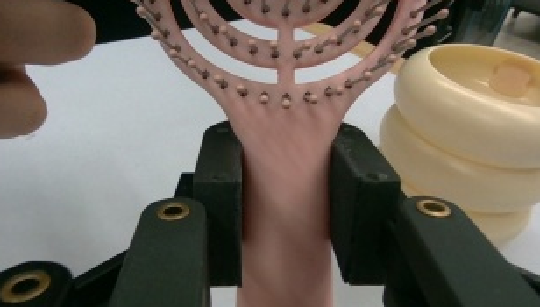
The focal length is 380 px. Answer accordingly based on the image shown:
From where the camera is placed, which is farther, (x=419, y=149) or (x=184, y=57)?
(x=419, y=149)

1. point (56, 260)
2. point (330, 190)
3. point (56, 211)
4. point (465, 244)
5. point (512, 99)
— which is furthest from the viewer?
point (512, 99)

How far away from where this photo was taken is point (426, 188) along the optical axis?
0.22m

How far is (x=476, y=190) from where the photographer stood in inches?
8.09

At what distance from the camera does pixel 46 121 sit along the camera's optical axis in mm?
305

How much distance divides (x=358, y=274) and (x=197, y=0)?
0.224ft

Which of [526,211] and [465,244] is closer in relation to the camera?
[465,244]

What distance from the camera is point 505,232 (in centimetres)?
22.9

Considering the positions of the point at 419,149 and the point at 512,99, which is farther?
the point at 512,99

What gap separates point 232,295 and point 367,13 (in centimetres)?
16.3

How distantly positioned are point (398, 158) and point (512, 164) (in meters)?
0.06

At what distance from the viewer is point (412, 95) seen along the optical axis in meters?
0.21

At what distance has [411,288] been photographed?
0.237 ft

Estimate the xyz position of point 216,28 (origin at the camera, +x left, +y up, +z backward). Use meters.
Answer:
(0.011, 0.026, -0.081)

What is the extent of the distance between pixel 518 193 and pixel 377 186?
17.0cm

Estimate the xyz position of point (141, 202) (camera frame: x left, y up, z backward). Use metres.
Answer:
(0.084, -0.032, -0.245)

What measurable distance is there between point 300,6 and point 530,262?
9.58 inches

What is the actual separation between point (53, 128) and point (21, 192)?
0.246ft

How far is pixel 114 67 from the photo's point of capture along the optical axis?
0.40 metres

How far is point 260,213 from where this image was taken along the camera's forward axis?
0.09m

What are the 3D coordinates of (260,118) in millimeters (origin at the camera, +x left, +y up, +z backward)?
(2, 7, -81)

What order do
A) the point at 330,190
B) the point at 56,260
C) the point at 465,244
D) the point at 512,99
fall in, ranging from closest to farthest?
the point at 465,244
the point at 330,190
the point at 56,260
the point at 512,99

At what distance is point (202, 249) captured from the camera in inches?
2.46
